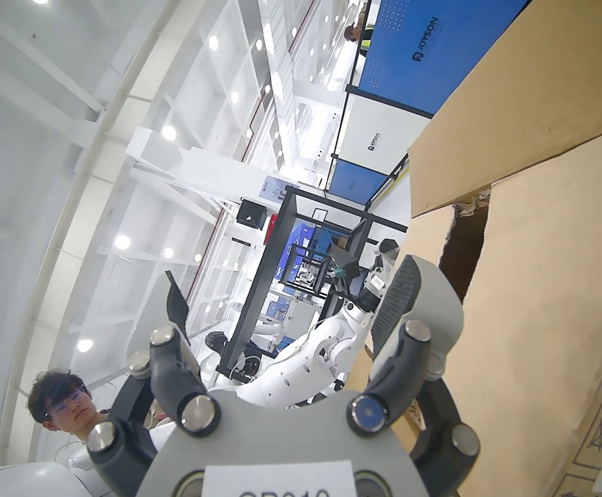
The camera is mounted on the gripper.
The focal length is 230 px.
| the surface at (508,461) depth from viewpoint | 10.6 centimetres |
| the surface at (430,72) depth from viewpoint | 190.3 centimetres |
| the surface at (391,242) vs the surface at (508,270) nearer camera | the surface at (508,270) |
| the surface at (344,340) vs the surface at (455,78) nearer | the surface at (344,340) |
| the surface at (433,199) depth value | 30.7 centimetres |
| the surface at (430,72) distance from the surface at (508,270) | 260.3 centimetres |
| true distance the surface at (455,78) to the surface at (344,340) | 259.8 centimetres |
